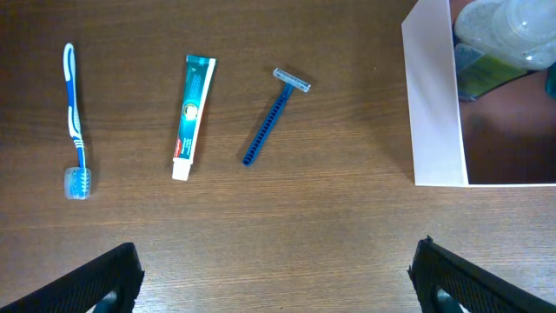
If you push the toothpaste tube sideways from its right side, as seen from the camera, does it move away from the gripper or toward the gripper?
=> away from the gripper
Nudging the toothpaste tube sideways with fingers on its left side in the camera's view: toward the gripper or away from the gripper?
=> toward the gripper
